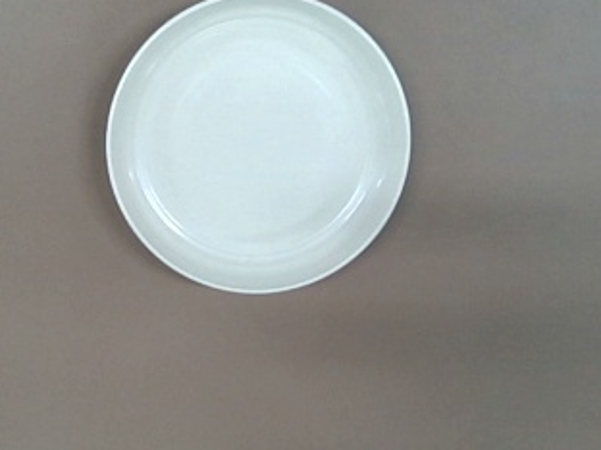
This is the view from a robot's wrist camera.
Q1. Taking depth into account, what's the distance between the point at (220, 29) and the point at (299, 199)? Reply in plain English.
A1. That's roughly 0.125 m.

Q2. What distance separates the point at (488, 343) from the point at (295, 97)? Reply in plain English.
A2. I'd say 0.233 m.

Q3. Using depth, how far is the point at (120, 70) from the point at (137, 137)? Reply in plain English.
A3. It's about 0.046 m.

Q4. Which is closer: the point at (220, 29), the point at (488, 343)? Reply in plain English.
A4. Looks like the point at (220, 29).

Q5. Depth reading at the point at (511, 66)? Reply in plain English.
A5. The camera is 0.523 m from the point at (511, 66).

